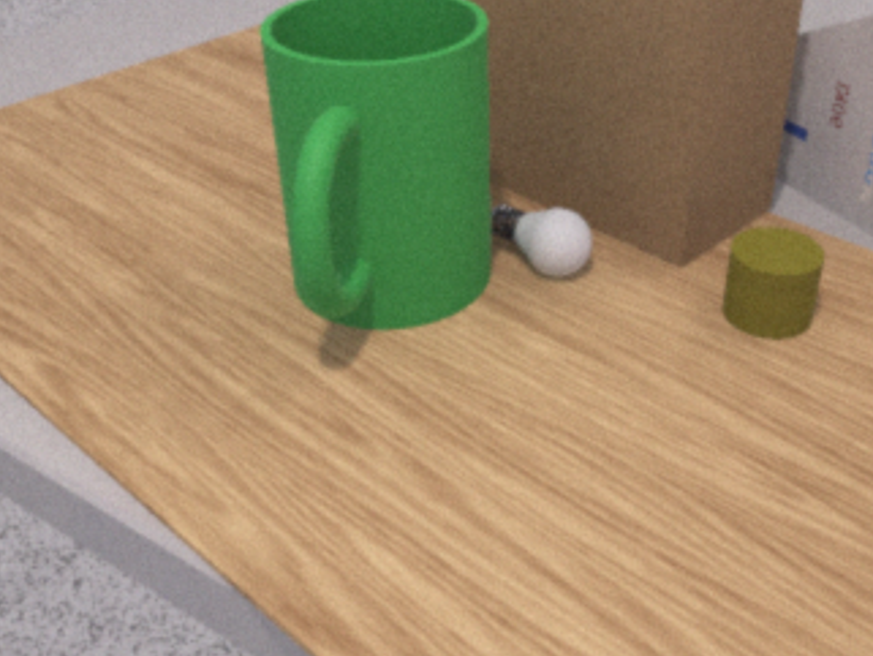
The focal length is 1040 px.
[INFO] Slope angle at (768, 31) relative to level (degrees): 90
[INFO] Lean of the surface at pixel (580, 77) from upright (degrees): 0
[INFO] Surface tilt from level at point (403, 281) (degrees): 90
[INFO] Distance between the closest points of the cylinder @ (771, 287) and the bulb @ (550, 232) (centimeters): 5
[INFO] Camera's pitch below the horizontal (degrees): 36
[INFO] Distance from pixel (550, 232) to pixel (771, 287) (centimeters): 7
